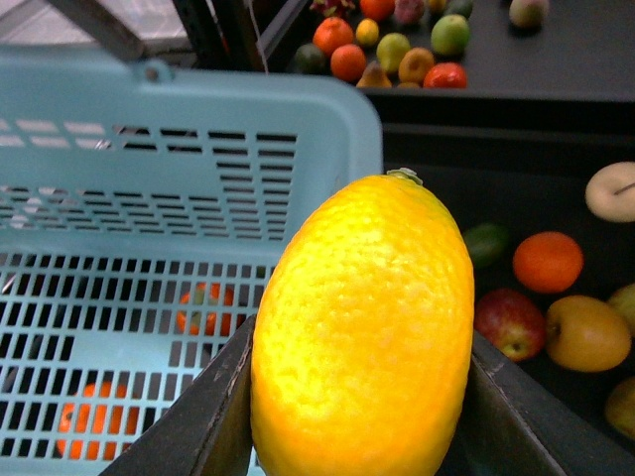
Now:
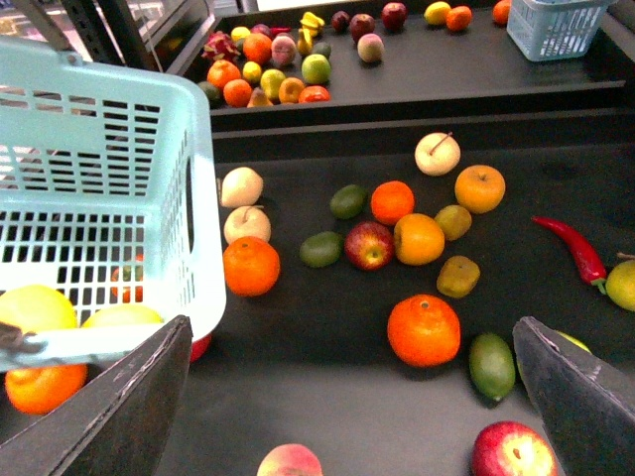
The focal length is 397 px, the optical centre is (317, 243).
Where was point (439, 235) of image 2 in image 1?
[622, 337]
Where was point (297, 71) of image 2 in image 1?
[424, 35]
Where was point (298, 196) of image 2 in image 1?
hidden
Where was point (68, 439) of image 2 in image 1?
on the gripper
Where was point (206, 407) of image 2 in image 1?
out of view
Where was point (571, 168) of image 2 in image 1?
out of view
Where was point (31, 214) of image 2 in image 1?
[72, 260]
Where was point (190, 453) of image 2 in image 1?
out of view
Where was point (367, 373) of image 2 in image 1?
out of view
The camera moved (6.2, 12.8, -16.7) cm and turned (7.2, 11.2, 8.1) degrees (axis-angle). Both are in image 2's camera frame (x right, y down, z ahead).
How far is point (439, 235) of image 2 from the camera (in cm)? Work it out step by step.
Same point in image 1: (622, 337)
Lens distortion: small
Without the rotation = (622, 337) rotated by (-7.2, -11.2, -8.1) degrees = (532, 341)
Shift in y = 341 - 235 = 106 px
Pixels from centre = 341 - 243 = 98 px
Depth = (focal length * move down - pixels from centre * move ahead) / shift = (397 * 12.8 - 98 * (-16.7)) / 106 = (5081.6 - (-1636.6)) / 106 = 6718.2 / 106 = 63.4 cm
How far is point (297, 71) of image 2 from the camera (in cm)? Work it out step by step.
Same point in image 1: (424, 35)
Lens distortion: small
Without the rotation = (424, 35) rotated by (-7.2, -11.2, -8.1) degrees = (316, 93)
Shift in y = 93 - 71 = 22 px
Pixels from centre = 93 - 243 = -150 px
Depth = (focal length * move down - pixels from centre * move ahead) / shift = (397 * 12.8 - (-150) * (-16.7)) / 22 = (5081.6 - 2505) / 22 = 2576.6 / 22 = 117.1 cm
